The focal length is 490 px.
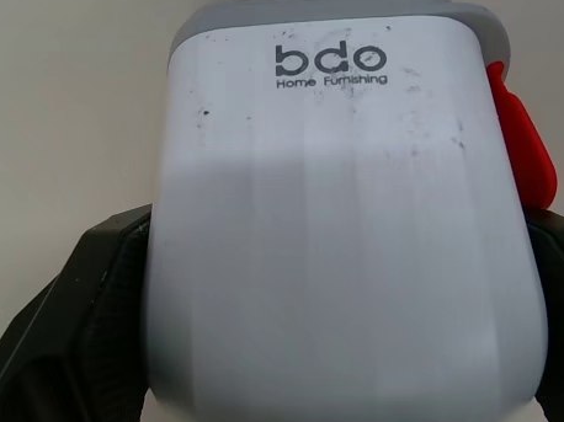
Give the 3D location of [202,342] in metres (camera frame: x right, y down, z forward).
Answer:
(-0.011, 0.018, 0.067)

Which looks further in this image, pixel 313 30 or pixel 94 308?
pixel 313 30

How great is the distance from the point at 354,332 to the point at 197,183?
3.2cm

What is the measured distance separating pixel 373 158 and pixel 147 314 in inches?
1.63

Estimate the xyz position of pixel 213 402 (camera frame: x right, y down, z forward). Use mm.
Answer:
(-9, 26, 67)

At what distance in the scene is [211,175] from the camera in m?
0.07

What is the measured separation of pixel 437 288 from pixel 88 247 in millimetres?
51

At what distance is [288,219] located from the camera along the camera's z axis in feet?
0.23

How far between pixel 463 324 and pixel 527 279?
0.50 inches

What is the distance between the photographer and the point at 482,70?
3.36 inches

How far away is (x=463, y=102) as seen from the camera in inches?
3.09

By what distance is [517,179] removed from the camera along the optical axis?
0.09 meters

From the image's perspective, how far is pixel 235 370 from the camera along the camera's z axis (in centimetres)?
6.6

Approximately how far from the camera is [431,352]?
0.212ft

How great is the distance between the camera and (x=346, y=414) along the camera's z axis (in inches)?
2.52

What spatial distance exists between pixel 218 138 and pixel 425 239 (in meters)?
0.04

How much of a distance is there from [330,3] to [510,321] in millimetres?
64

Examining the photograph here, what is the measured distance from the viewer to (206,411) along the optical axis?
0.07 m

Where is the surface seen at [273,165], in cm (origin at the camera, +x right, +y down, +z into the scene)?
(-0.1, -0.7, 7.3)
